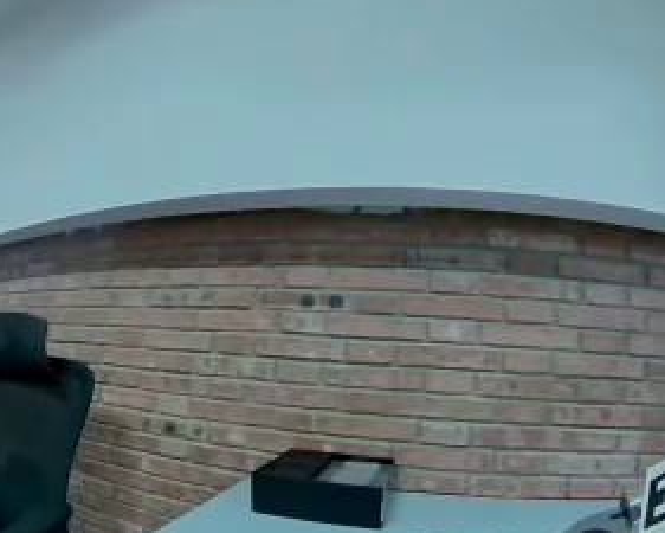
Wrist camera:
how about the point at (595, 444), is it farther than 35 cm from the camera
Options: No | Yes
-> Yes
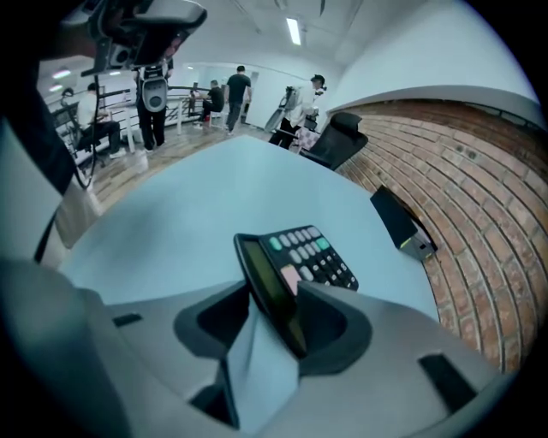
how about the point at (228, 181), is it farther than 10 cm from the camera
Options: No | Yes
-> Yes
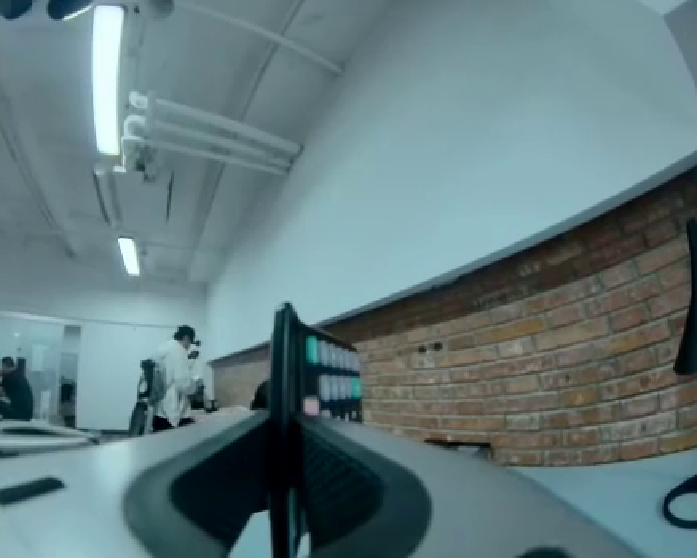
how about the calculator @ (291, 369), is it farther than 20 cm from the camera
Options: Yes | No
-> No
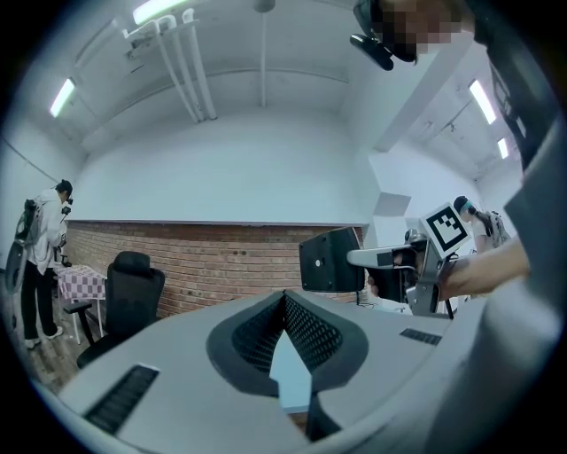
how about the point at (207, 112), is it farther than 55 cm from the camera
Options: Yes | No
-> Yes
